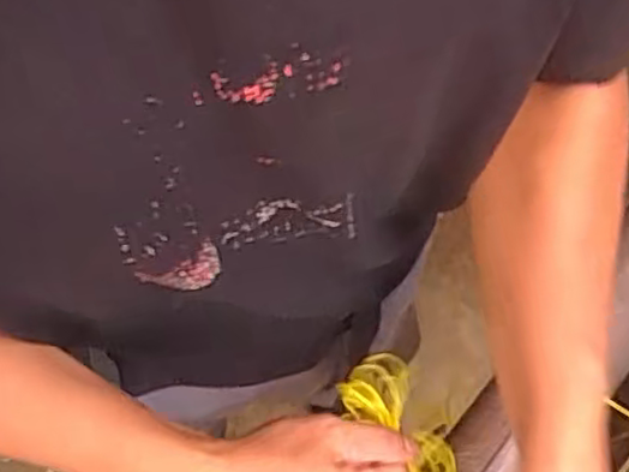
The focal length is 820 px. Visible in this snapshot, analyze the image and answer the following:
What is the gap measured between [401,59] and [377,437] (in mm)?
255

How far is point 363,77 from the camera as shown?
31.4 cm

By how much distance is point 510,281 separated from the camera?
0.435 meters

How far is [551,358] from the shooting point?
1.357ft

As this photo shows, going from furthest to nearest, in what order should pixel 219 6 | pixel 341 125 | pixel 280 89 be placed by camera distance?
pixel 341 125
pixel 280 89
pixel 219 6

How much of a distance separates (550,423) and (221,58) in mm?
243

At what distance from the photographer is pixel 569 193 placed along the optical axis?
0.428 m

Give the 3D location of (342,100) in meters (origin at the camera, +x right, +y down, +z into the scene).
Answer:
(0.011, -0.052, 0.321)

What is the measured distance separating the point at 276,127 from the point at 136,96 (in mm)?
63

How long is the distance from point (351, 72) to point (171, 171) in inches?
3.25

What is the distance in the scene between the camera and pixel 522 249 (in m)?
0.433

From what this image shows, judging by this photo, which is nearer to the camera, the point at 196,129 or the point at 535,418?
the point at 196,129

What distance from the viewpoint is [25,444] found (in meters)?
0.439

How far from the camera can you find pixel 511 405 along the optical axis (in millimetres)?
426

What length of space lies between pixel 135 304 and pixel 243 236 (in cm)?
8.2

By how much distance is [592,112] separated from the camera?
43.3 cm

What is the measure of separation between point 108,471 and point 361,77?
270 millimetres

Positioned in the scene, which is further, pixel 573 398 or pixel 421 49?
pixel 573 398

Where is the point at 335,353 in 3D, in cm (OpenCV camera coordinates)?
(1.8, 10.1, 69.7)

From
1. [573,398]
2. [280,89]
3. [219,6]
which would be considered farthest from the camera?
[573,398]

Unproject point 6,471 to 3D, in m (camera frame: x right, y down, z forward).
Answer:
(-0.551, 0.421, 1.419)

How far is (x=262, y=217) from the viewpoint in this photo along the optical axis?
40.4cm
